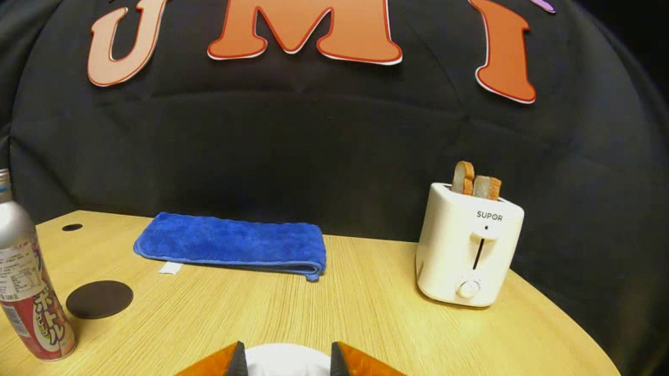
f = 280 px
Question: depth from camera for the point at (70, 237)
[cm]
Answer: 36.3 cm

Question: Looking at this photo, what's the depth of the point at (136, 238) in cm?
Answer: 41.8 cm

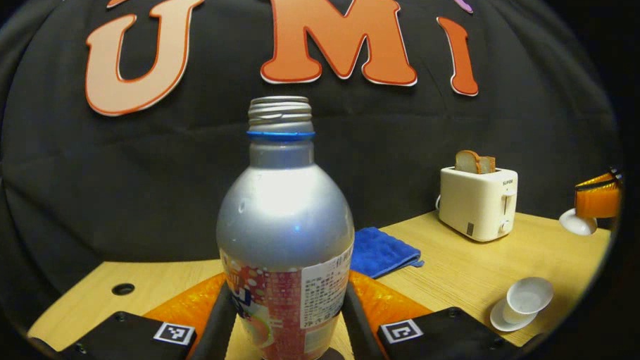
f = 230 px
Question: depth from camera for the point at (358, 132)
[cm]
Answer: 36.3 cm

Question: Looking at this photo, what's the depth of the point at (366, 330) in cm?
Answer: 7.5 cm

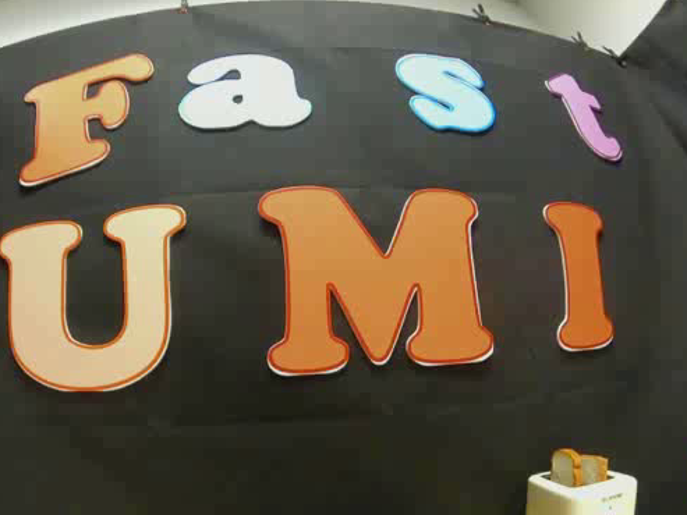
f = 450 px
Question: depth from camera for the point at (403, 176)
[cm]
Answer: 62.8 cm

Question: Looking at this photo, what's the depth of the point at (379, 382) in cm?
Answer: 50.2 cm

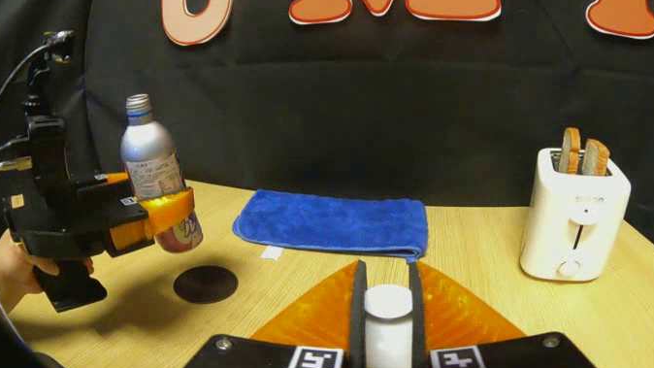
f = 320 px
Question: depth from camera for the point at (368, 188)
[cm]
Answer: 60.8 cm

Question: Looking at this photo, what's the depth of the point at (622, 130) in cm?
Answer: 35.5 cm

